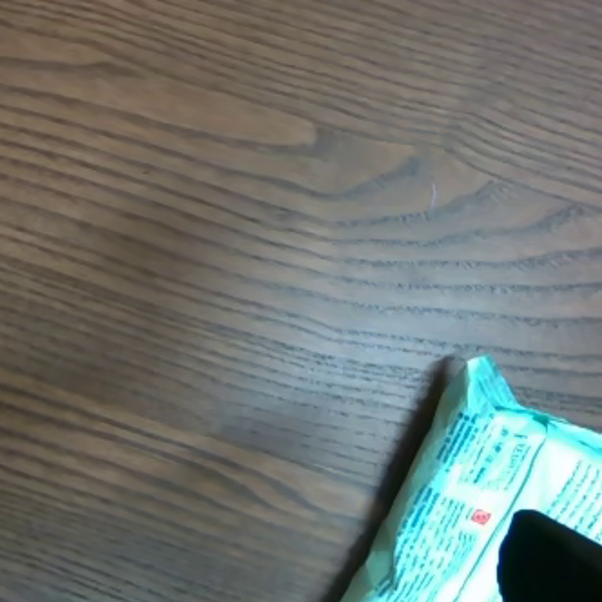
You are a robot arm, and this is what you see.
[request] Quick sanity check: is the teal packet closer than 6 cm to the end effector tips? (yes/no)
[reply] no
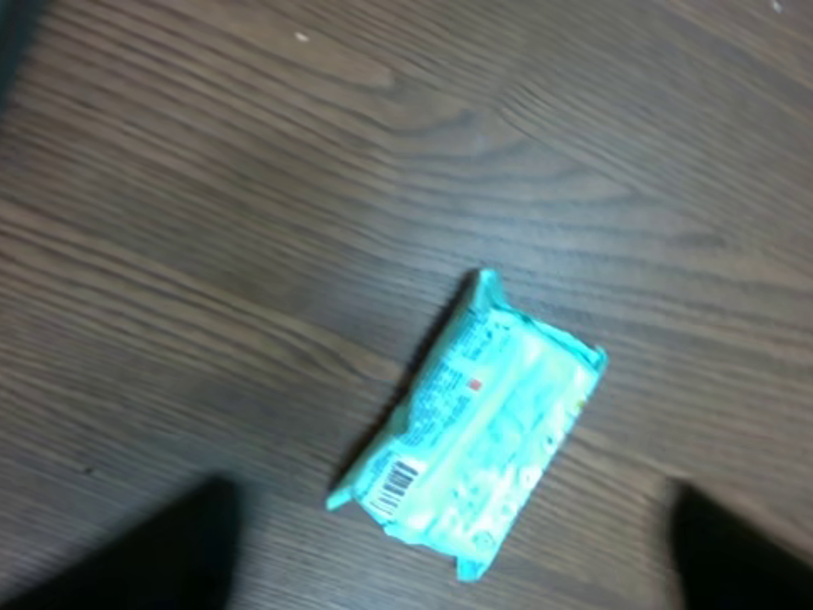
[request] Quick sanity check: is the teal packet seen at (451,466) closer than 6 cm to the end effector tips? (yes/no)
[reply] no
